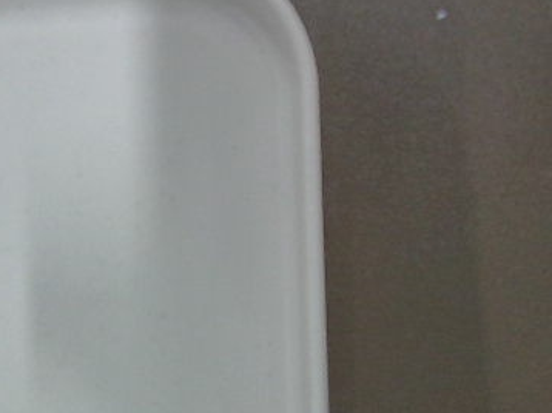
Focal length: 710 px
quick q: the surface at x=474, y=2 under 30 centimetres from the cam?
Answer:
Yes.
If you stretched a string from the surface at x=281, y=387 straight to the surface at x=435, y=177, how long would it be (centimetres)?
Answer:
5.7 centimetres.
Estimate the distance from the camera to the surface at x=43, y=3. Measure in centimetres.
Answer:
15.9 centimetres.
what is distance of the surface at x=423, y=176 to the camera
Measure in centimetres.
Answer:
15.4 centimetres.
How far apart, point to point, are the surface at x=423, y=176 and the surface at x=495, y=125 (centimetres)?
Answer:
1.9 centimetres.
